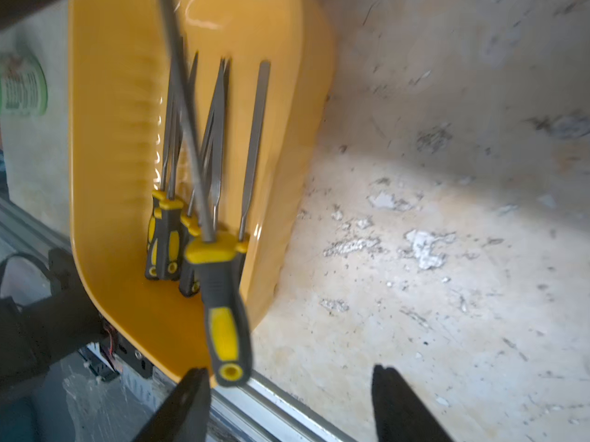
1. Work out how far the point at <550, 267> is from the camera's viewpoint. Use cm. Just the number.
15.6
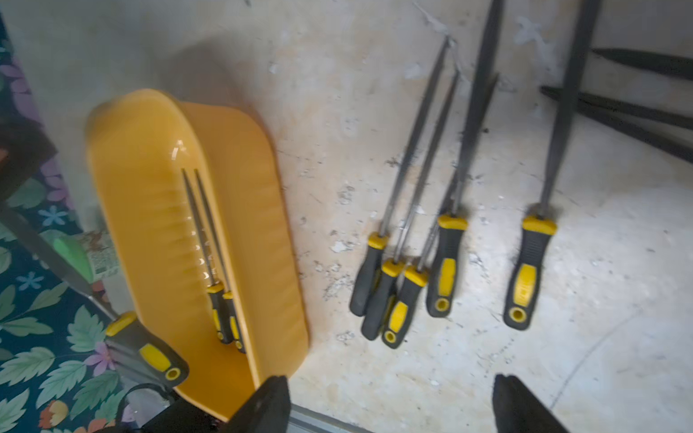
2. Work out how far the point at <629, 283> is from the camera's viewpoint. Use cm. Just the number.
13.5
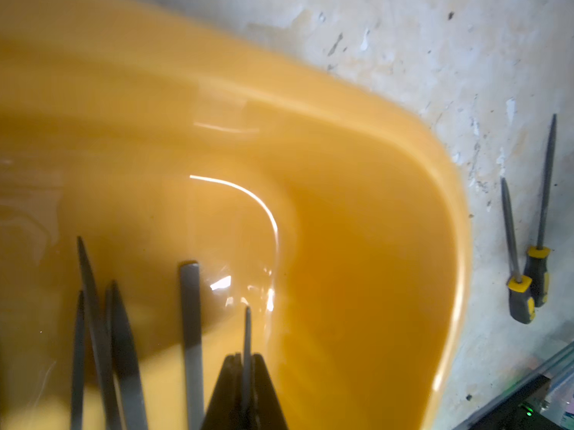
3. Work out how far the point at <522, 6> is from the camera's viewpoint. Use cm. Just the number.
18.3
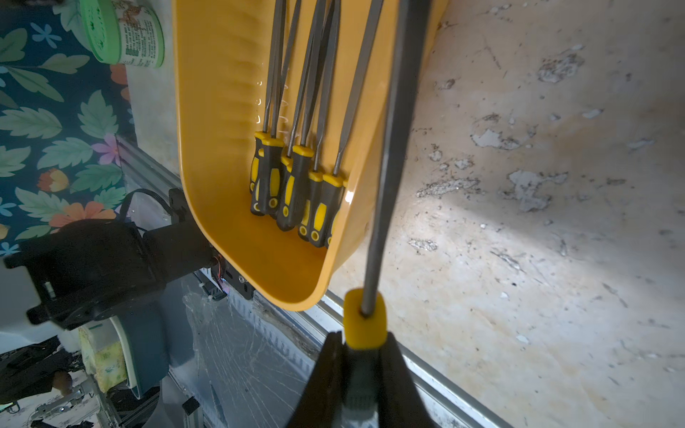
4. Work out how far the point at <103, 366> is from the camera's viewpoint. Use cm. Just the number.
49.2
